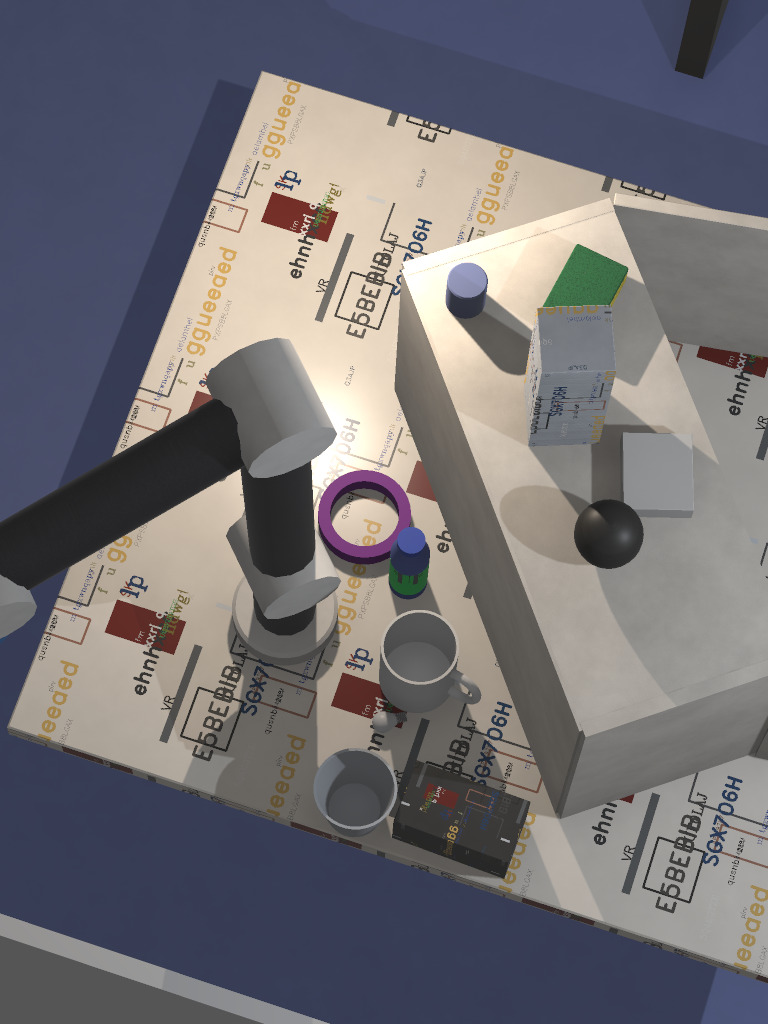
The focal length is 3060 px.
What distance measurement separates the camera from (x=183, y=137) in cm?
425.5

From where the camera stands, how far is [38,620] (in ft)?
13.162

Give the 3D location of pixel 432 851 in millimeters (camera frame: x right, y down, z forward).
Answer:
(51, 360, 3248)

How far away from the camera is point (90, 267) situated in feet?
13.730

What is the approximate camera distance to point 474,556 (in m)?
3.254

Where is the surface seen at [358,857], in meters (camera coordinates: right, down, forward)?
(-0.033, 0.442, 3.913)

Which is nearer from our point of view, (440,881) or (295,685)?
(295,685)

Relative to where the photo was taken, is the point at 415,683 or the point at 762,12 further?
the point at 762,12

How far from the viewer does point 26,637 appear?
400.4cm

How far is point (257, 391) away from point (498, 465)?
0.415 meters

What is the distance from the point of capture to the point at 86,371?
13.559 ft

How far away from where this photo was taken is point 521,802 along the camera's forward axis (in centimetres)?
319.9

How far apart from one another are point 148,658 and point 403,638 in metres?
0.278

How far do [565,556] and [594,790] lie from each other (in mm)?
302

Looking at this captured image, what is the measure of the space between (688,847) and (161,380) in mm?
783

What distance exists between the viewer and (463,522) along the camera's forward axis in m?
3.254

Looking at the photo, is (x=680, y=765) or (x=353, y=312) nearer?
(x=680, y=765)
